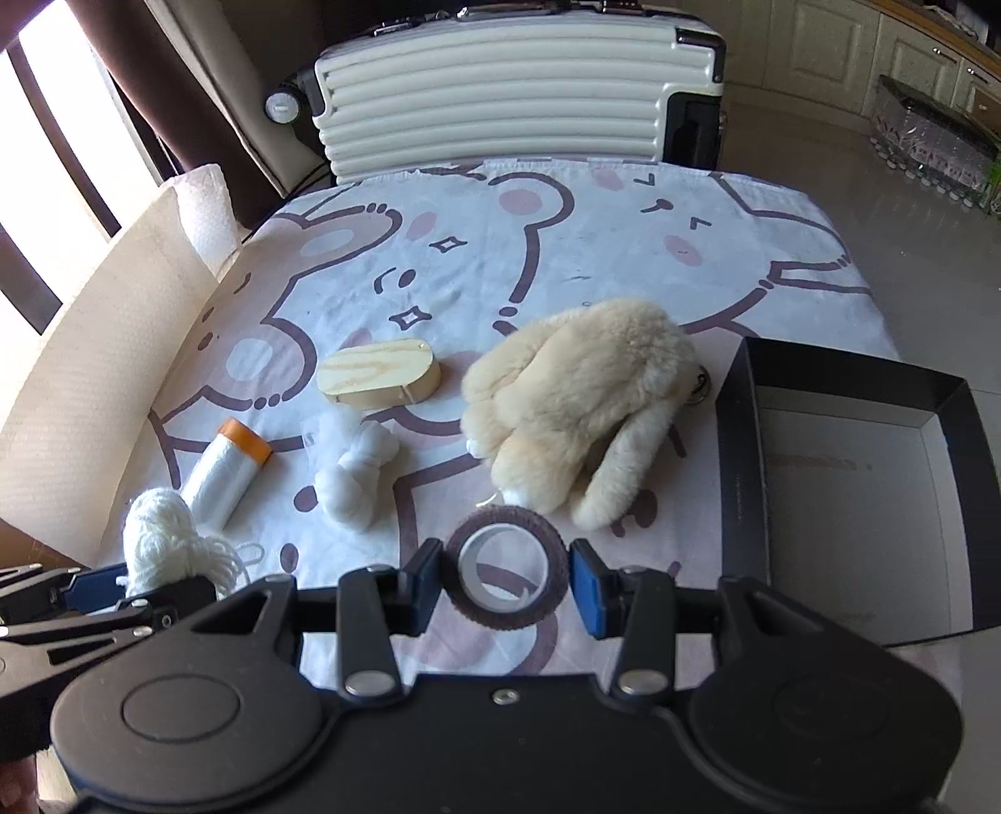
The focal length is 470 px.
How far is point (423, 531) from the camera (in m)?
0.284
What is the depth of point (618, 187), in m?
0.444
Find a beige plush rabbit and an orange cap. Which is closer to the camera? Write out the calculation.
Beige plush rabbit: pixel (576, 401), depth ≈ 24.5 cm
Orange cap: pixel (245, 441), depth ≈ 30.0 cm
Comparison: 24.5 < 30.0
Closer to the camera: beige plush rabbit
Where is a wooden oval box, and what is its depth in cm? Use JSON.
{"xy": [379, 373], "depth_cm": 32.4}
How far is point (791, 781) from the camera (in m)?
0.034
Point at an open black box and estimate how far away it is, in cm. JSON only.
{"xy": [858, 476], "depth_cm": 26.0}
